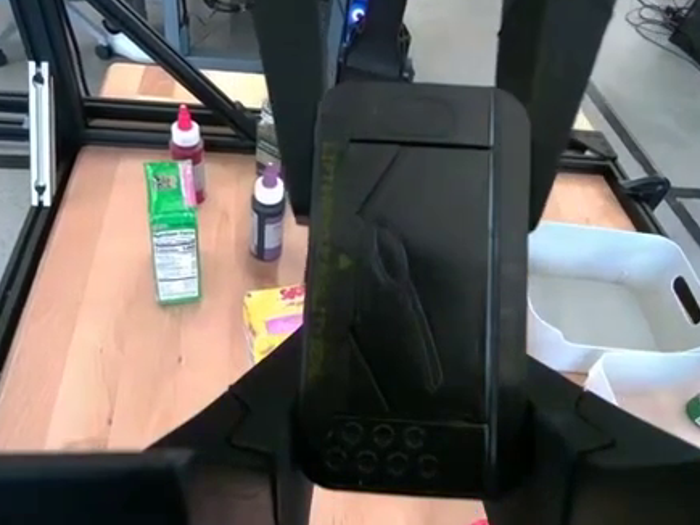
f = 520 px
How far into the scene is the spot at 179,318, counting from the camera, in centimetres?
50.1
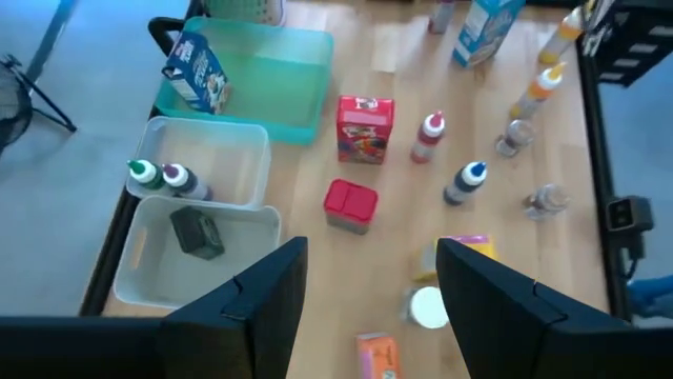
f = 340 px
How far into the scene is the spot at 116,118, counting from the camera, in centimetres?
156.5
